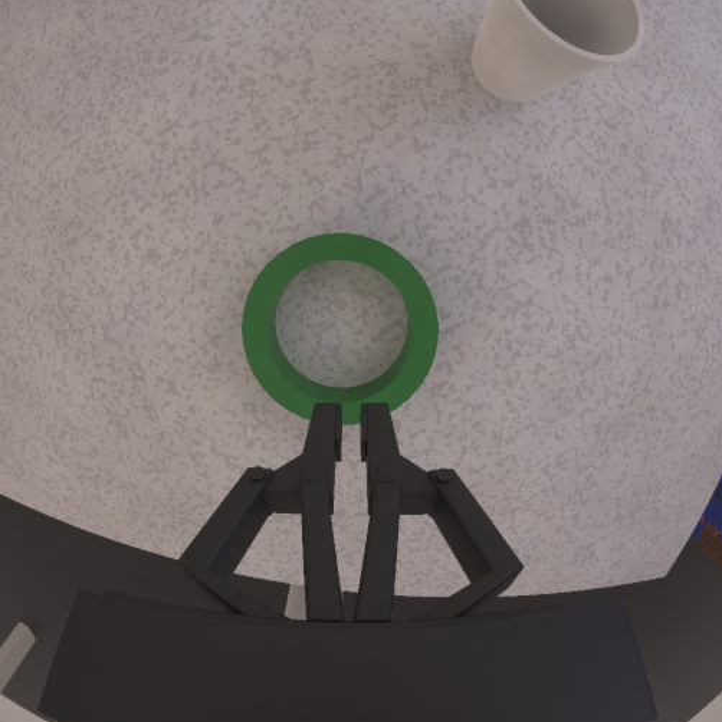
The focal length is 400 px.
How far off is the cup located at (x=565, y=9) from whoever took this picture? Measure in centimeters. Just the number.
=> 13.1
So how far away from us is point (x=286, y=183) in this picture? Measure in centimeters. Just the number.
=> 20.5
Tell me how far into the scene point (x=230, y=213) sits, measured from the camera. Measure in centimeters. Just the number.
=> 21.0
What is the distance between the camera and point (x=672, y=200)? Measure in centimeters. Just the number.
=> 20.4
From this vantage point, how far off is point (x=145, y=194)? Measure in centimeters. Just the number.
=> 20.4
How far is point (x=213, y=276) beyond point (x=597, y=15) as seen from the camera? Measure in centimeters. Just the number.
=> 10.2
